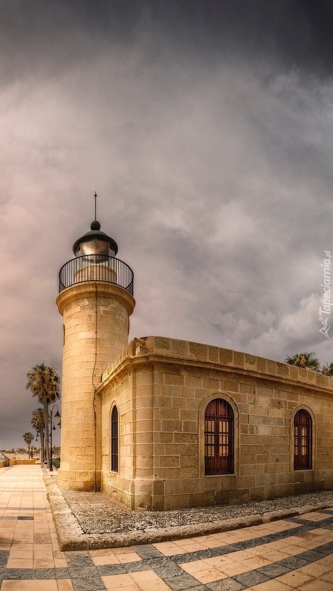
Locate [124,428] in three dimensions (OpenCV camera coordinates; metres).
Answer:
(-1.03, 3.28, 9.91)

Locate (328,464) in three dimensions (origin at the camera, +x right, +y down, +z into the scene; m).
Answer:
(5.30, 5.53, 13.13)

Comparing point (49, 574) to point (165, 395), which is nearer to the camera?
point (49, 574)

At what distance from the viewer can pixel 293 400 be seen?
11922 mm

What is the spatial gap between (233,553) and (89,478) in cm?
832

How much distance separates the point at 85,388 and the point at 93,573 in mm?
8857

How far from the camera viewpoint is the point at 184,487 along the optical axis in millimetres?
8867

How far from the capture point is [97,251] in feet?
51.1

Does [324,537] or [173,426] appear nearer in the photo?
[324,537]

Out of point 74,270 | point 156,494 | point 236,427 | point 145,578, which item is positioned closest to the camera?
point 145,578

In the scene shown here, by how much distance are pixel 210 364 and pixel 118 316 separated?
613 cm

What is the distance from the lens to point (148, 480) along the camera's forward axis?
28.1 feet

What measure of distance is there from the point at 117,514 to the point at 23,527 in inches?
73.6

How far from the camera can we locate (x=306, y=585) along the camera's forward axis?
4750 mm

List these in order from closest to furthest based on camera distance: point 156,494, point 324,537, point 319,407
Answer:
point 324,537
point 156,494
point 319,407

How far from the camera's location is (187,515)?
316 inches

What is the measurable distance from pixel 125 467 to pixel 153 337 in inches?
130

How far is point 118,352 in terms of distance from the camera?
14.5m

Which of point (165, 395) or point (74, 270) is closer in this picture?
point (165, 395)

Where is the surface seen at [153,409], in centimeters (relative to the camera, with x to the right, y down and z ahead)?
(-29, 248, 878)

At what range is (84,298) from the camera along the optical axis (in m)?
14.6

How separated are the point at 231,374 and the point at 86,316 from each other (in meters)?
6.38

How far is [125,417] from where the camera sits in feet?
32.3
